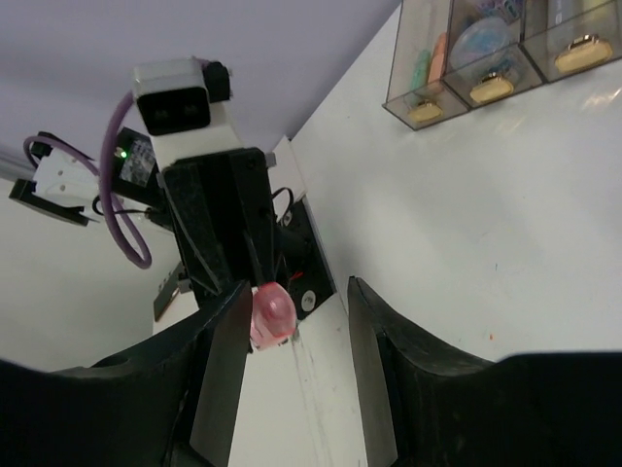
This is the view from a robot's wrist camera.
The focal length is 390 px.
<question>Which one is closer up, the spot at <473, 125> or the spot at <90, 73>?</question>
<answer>I'd say the spot at <473, 125>.</answer>
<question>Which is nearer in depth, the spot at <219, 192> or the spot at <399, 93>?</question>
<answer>It's the spot at <219, 192>.</answer>
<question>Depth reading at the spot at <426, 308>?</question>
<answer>Estimated at 39.4 centimetres.</answer>
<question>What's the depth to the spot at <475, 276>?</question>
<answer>About 36.4 centimetres.</answer>
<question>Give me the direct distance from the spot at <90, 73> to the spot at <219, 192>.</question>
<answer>~52.0 centimetres</answer>
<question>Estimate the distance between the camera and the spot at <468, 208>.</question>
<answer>It's about 39.4 centimetres away.</answer>
